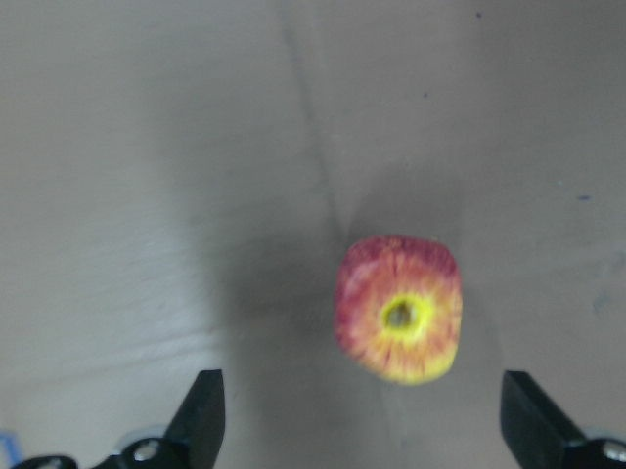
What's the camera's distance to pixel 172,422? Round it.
5 inches

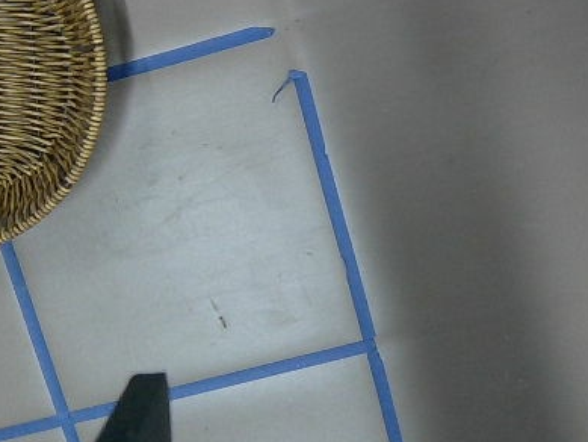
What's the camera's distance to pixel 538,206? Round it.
19 inches

